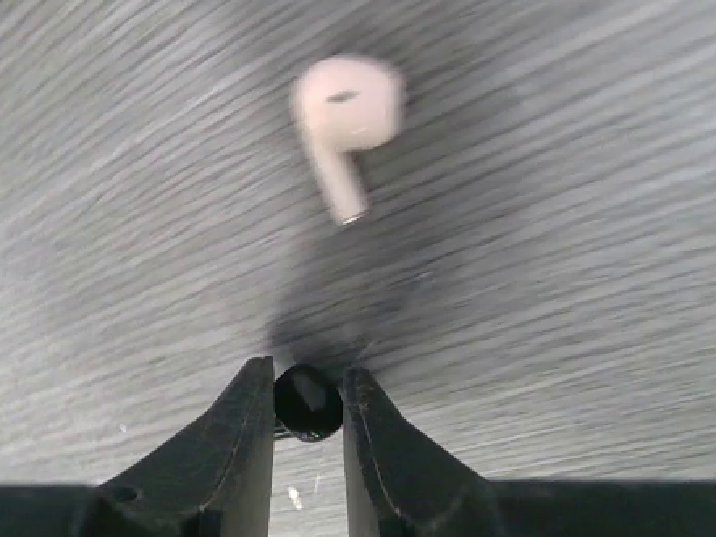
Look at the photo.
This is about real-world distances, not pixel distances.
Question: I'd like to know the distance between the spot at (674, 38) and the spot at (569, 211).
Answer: approximately 3 cm

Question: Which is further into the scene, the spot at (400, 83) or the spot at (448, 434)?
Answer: the spot at (448, 434)

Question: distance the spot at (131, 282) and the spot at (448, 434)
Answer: approximately 8 cm

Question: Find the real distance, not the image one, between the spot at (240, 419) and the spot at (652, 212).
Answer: approximately 8 cm

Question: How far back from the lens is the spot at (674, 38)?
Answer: approximately 10 cm

